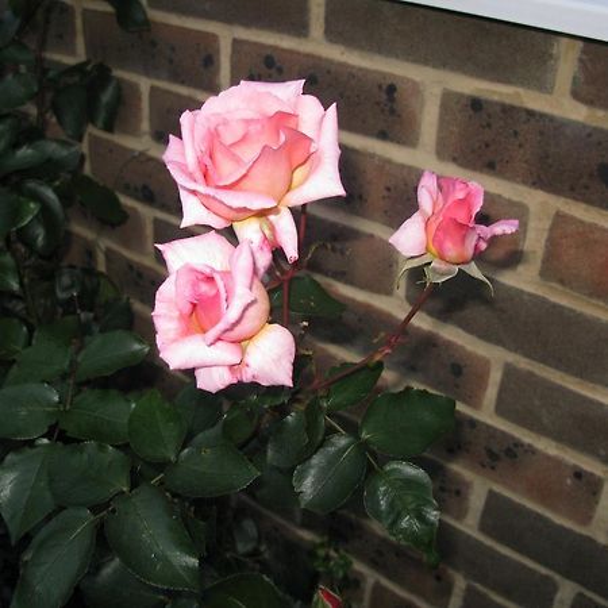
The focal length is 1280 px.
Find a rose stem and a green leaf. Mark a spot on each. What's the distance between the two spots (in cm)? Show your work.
Rose stem: at (381, 349), depth ≈ 87.1 cm
Green leaf: at (153, 539), depth ≈ 85.5 cm
Difference in the image plane ≈ 19.9 cm
Depth difference = 87.1 − 85.5 = 1.6 cm
Total distance = √(difference in the image plane² + depth difference²) = √(19.9² + 1.6²) = 20.0 cm
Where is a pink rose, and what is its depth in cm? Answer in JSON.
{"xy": [256, 162], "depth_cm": 74.2}
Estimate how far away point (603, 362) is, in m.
0.987
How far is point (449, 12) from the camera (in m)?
0.951
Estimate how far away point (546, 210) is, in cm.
96.4
